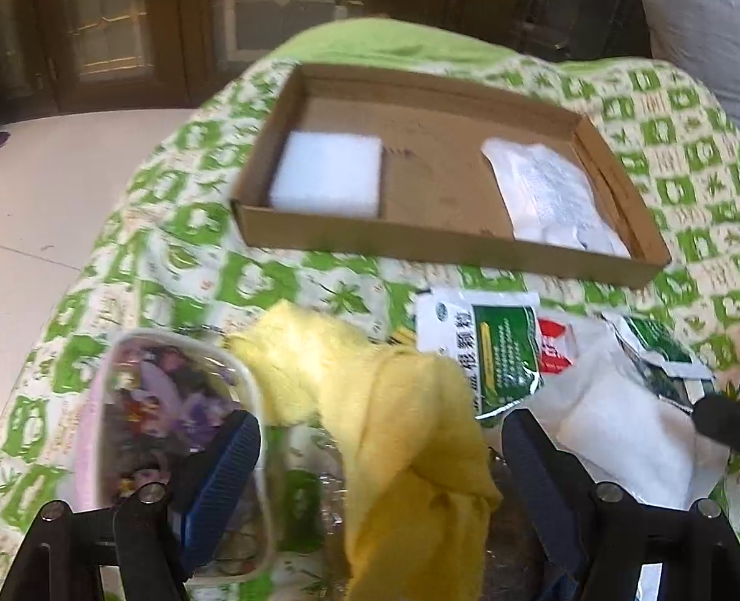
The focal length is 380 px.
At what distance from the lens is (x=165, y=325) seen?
170 mm

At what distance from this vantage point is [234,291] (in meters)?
0.198

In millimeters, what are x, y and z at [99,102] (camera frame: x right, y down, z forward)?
(-1176, -866, 1190)

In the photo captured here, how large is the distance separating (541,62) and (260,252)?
0.391m

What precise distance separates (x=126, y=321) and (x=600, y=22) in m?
1.254

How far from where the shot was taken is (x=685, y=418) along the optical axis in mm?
145

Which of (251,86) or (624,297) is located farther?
(251,86)

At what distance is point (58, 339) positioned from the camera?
0.567ft

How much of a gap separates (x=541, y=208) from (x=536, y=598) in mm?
246

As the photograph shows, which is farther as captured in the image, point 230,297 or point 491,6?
point 491,6

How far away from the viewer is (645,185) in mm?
301

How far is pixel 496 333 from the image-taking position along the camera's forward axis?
180mm

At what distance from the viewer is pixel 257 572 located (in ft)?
0.347

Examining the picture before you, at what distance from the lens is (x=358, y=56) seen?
0.393 m

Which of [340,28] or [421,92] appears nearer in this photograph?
[421,92]

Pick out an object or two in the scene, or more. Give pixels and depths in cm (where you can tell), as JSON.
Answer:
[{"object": "crumpled yellow cloth", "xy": [399, 440], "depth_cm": 11.3}, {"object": "clear zip pouch", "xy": [175, 396]}]

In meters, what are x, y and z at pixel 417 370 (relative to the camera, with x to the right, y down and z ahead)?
(0.016, 0.024, 0.130)

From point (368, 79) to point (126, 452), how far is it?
34.7 cm
